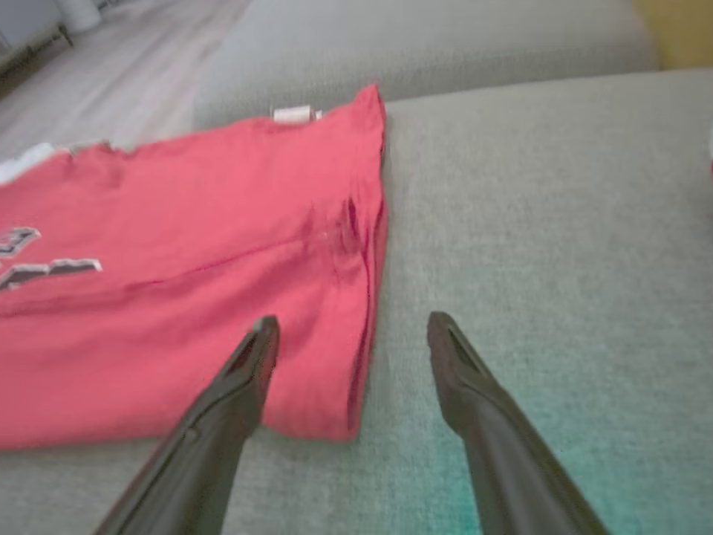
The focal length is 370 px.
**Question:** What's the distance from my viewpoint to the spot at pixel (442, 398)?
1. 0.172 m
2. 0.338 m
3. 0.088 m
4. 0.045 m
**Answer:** 3. 0.088 m

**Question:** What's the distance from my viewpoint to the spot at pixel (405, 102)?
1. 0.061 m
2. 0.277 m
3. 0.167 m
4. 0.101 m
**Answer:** 2. 0.277 m

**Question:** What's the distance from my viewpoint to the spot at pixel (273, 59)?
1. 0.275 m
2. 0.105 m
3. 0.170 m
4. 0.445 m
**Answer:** 4. 0.445 m

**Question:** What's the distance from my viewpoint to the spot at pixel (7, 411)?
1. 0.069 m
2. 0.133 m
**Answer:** 2. 0.133 m

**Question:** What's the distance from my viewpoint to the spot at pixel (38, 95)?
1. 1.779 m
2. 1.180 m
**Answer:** 1. 1.779 m

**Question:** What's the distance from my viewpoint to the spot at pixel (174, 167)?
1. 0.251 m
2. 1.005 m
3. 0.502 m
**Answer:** 1. 0.251 m

